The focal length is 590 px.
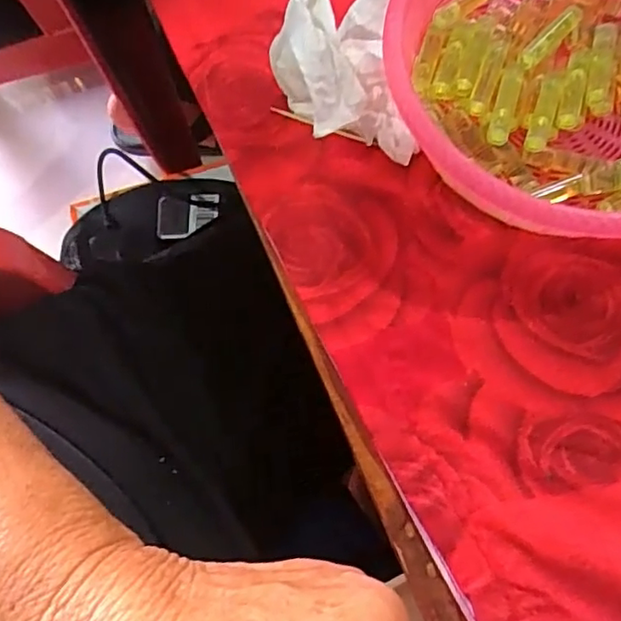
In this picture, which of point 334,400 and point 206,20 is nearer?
point 334,400

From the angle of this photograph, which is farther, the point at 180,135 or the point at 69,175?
the point at 69,175

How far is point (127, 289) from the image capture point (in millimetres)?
352

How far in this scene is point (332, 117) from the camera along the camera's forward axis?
25.1cm

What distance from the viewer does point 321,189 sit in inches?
11.13

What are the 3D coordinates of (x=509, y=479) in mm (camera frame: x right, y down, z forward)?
(82, 70, 245)

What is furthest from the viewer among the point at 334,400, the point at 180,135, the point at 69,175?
the point at 69,175

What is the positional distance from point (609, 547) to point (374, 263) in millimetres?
151

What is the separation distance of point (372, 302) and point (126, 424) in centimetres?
14.5

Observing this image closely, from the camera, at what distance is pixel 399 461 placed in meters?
0.247

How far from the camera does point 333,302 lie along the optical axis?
26.9 centimetres

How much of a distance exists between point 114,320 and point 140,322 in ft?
0.049

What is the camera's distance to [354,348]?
0.261m

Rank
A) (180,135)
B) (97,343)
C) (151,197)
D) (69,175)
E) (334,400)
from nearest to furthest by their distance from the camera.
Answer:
(334,400), (97,343), (151,197), (180,135), (69,175)

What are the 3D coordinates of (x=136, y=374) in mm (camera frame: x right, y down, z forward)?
(-94, 35, 323)

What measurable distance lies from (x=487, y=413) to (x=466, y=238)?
0.258 ft

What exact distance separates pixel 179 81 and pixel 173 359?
1.497ft

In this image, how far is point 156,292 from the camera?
35.2 cm

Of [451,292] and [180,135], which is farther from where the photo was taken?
[180,135]

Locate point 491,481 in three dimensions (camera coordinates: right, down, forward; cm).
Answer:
(7.5, 7.1, 24.5)

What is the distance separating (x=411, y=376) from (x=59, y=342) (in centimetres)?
19.5

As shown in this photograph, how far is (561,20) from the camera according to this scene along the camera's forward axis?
0.952 feet

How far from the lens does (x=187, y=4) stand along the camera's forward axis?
0.316 meters
